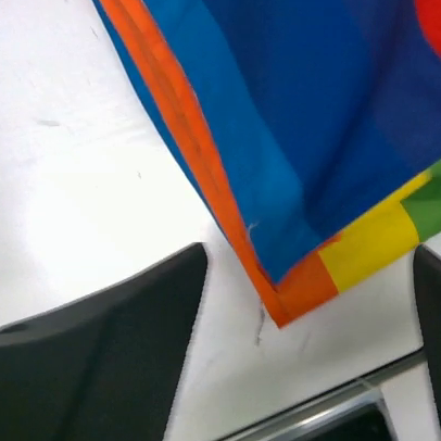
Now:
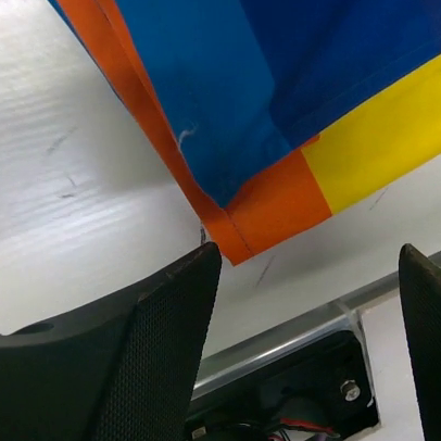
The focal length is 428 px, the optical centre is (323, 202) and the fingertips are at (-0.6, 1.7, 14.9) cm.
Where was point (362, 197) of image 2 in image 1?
[358, 282]
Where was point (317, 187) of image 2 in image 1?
[329, 276]
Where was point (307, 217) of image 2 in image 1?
[321, 296]
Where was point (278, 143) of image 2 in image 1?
[312, 240]
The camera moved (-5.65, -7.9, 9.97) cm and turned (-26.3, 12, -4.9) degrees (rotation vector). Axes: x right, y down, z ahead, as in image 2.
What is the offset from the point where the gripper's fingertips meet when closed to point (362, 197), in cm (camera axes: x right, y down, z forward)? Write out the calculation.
Same point in image 1: (358, 282)
Lens distortion: small
With the camera's turn undone = (358, 282) rotated by (26.3, -12, 4.9) degrees = (268, 80)
Parallax in y = 80 - 197 = -117 px
Pixels from centre = 80 - 202 = -122 px
Depth = (focal length * move down - pixels from centre * move ahead) / parallax = (428 * (-7.9) - (-122) * 9.97) / (-117) = (-3381.2 - (-1216.34)) / (-117) = -2164.86 / (-117) = 18.5 cm
Right of the camera = (x - centre x) * depth / focal length = (362 - 323) * 18.5 / 428 = 1.7 cm
Down from the camera = (y - centre y) * depth / focal length = (197 - 202) * 18.5 / 428 = -0.2 cm
Offset = (right, down, depth) - fingertips = (1.7, -0.2, 18.5) - (-0.6, 1.7, 14.9) = (2.3, -1.9, 3.6) cm
Is that point where the fingertips would close? no
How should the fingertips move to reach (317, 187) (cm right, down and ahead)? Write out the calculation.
Same point in image 1: (329, 276)
Lens distortion: small
With the camera's turn undone = (329, 276) rotated by (26.3, -12, 4.9) degrees = (238, 70)
Parallax in y = 70 - 187 = -117 px
Pixels from centre = 70 - 202 = -132 px
Depth = (focal length * move down - pixels from centre * move ahead) / parallax = (428 * (-7.9) - (-132) * 9.97) / (-117) = (-3381.2 - (-1316.04)) / (-117) = -2065.16 / (-117) = 17.7 cm
Right of the camera = (x - centre x) * depth / focal length = (317 - 323) * 17.7 / 428 = -0.2 cm
Down from the camera = (y - centre y) * depth / focal length = (187 - 202) * 17.7 / 428 = -0.6 cm
Offset = (right, down, depth) - fingertips = (-0.2, -0.6, 17.7) - (-0.6, 1.7, 14.9) = (0.4, -2.3, 2.8) cm
Is that point where the fingertips would close? no
